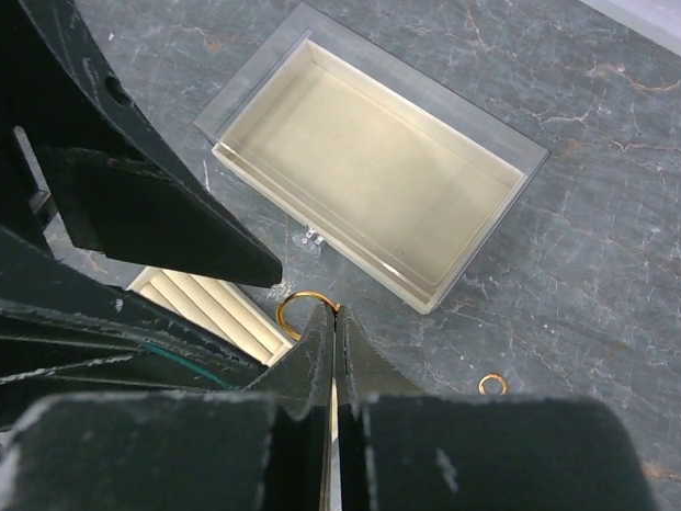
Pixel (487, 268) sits 15.3 inches from the camera.
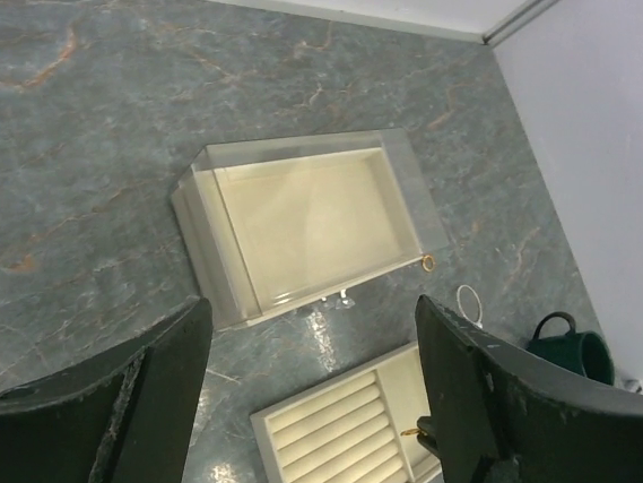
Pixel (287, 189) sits 17.3 inches from the camera.
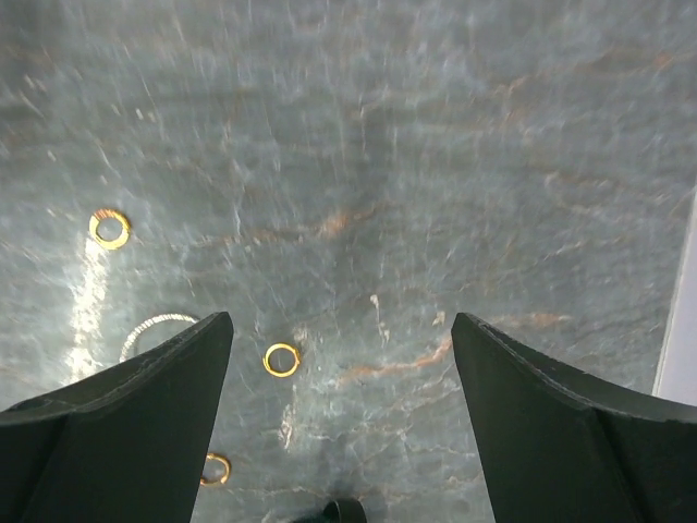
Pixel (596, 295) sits 12.4 inches from the camera.
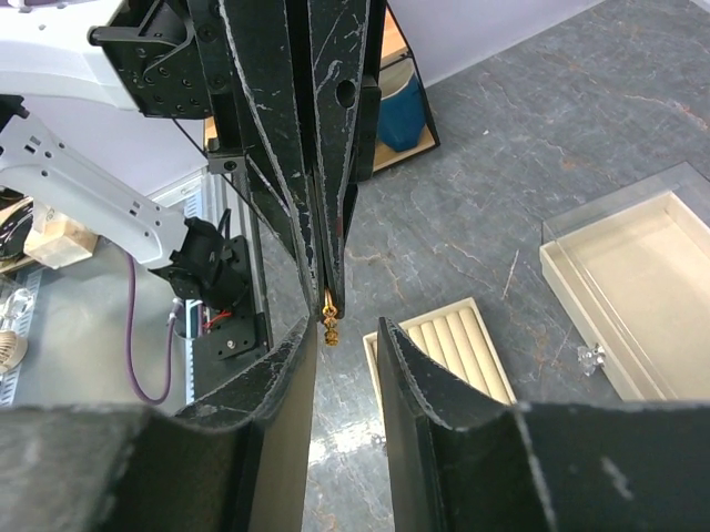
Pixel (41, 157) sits 15.5 inches from the camera.
